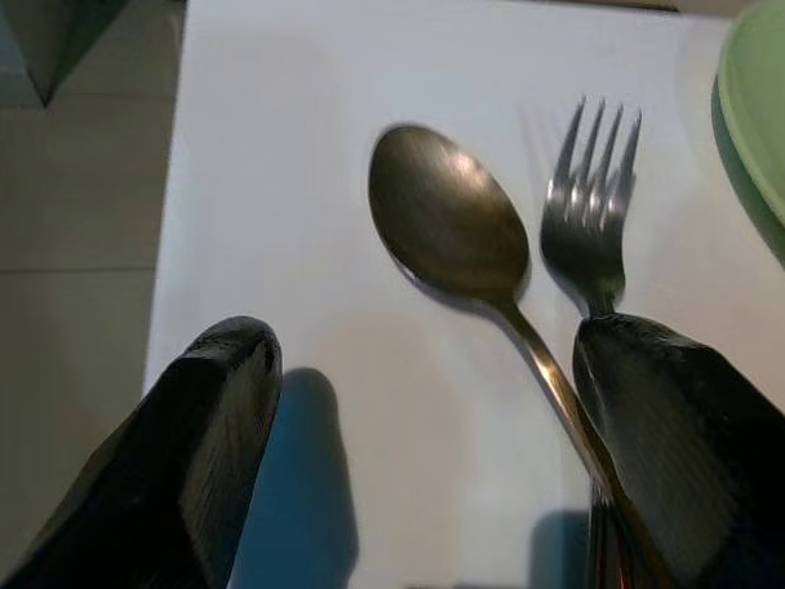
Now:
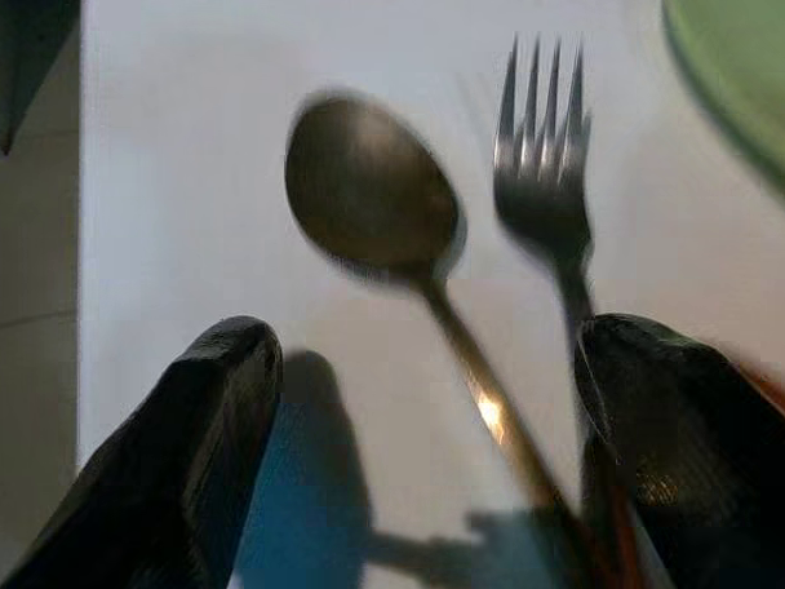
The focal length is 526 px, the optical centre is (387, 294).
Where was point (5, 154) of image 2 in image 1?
[44, 107]
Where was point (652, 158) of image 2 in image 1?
[685, 223]
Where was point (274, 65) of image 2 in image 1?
[362, 85]
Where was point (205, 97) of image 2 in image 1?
[300, 105]
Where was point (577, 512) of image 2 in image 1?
[582, 514]
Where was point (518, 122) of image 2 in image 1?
[572, 172]
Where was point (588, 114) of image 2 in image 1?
[635, 173]
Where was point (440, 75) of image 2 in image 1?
[508, 118]
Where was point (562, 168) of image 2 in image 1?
[605, 219]
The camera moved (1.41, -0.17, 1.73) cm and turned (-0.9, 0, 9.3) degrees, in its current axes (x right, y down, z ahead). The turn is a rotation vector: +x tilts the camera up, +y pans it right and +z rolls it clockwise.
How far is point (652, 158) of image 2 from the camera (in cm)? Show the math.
In image 1: (685, 223)
Lens distortion: small
With the camera's turn undone = (685, 223) rotated by (0.9, 0, -9.3) degrees = (670, 167)
Disparity in x = 670 - 652 = 18 px
Pixels from centre = 670 - 387 = 283 px
Depth = (focal length · move right - pixels from centre · move ahead) / disparity = (526 · 1.41 - 283 · 1.73) / 18 = (741.66 - 489.59) / 18 = 252.07 / 18 = 14.0 cm
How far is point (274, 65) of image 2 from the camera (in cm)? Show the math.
In image 1: (362, 85)
Lens distortion: small
With the camera's turn undone = (362, 85) rotated by (0.9, 0, -9.3) degrees = (328, 82)
Disparity in x = 328 - 274 = 54 px
Pixels from centre = 328 - 387 = -59 px
Depth = (focal length · move right - pixels from centre · move ahead) / disparity = (526 · 1.41 - (-59) · 1.73) / 54 = (741.66 - (-102.07)) / 54 = 843.73 / 54 = 15.6 cm
